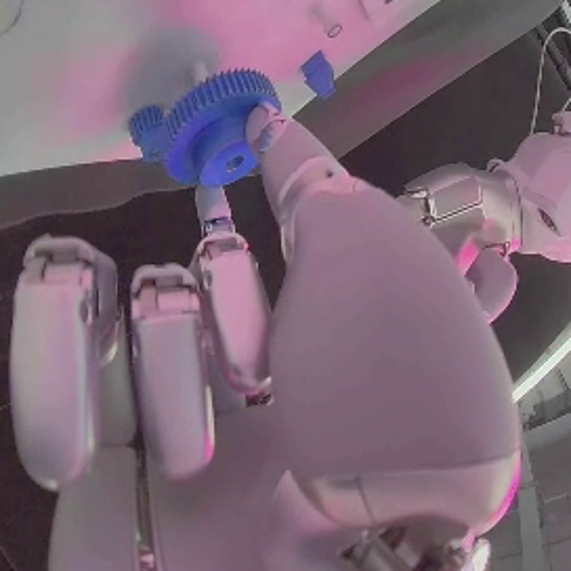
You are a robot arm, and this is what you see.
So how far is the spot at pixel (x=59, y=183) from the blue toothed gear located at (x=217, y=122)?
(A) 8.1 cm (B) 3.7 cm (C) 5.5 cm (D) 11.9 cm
D
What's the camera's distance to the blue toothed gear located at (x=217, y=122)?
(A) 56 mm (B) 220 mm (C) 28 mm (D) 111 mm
D
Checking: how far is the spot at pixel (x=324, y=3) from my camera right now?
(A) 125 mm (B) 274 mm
A
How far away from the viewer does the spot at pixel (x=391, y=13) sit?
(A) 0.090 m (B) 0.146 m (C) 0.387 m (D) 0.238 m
B
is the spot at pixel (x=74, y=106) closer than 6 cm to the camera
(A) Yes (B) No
B
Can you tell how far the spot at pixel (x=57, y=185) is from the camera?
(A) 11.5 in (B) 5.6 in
B
